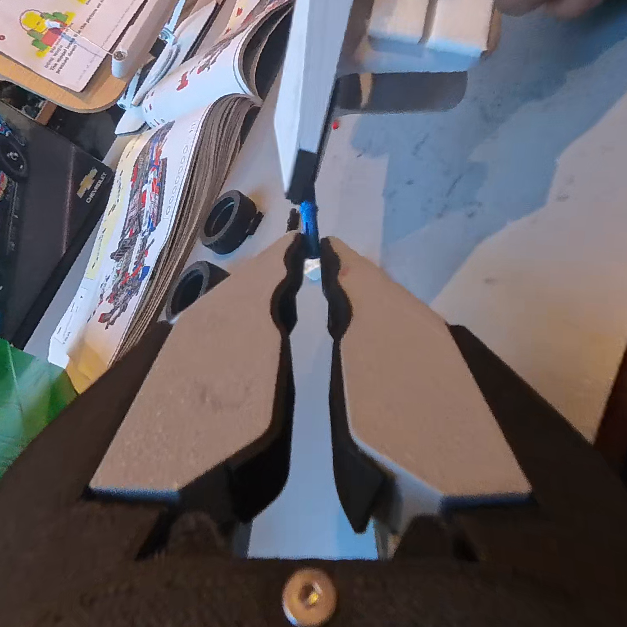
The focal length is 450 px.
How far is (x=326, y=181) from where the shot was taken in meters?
0.251

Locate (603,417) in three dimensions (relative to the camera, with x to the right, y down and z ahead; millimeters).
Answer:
(75, 26, 120)

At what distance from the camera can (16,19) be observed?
49.6 centimetres

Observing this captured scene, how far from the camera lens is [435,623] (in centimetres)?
5.0

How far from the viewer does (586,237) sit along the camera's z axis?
0.139 meters

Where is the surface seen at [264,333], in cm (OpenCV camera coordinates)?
(-1.0, 0.3, 9.3)

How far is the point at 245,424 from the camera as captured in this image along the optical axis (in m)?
0.076

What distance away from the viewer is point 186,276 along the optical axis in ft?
0.895

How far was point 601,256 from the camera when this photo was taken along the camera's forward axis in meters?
0.134

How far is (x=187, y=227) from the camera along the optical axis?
0.331 m

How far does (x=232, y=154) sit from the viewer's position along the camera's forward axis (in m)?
0.347

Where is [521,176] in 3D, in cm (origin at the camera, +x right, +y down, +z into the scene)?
(7.7, -5.2, 16.3)
